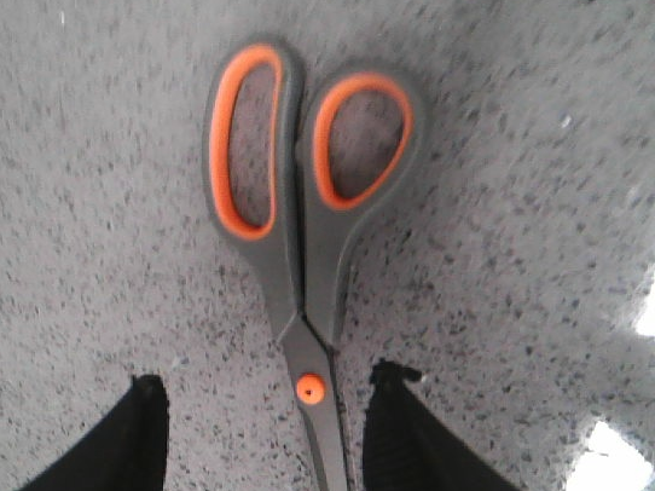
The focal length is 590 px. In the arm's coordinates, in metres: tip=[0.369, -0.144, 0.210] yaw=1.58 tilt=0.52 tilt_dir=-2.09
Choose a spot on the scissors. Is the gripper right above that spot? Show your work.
Scissors: pixel (299, 250)
Going straight down, the gripper lands at: (381, 328)
Gap right in the picture ≈ -0.028 m
Gap up in the picture ≈ 0.024 m
Picture right, in the arm's axes = (cos(yaw), sin(yaw)) = (cos(1.58), sin(1.58)) = (-0.009, 1.000)
Picture up, in the arm's axes = (-sin(yaw), cos(yaw)) = (-1.000, -0.009)
Move = gap right · picture right + gap up · picture up = -0.028 · (-0.009, 1.000) + 0.024 · (-1.000, -0.009) = (-0.024, -0.028) m
Target = tip + move = (0.369, -0.144) + (-0.024, -0.028) = (0.345, -0.172) m
Distance to move = √((-0.024)² + (-0.028)²) = 0.037 m
Lined up (within 0.02 m)? 0.037 ≥ 0.02, so no
